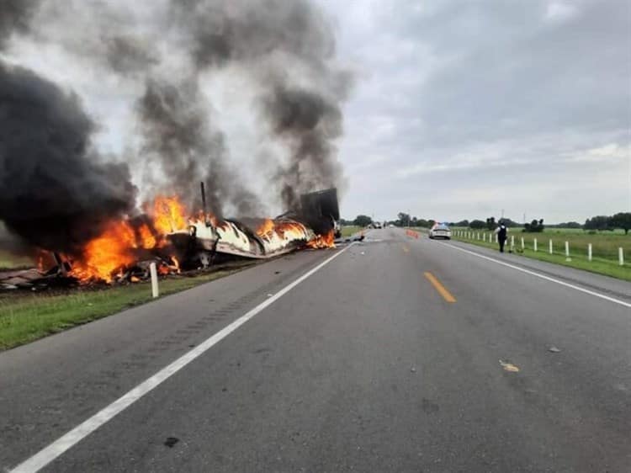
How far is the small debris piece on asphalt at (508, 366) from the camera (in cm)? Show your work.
Opposite edges: (499, 363), (519, 370)
Physical size ≈ 21.2 cm
Apparent size = √((519 - 499)² + (370 - 363)²) = 21 px
Focal length ≈ 440 px
Depth = focal length × physical size / apparent size = 440 × 21.2 / 21 = 444.2 cm
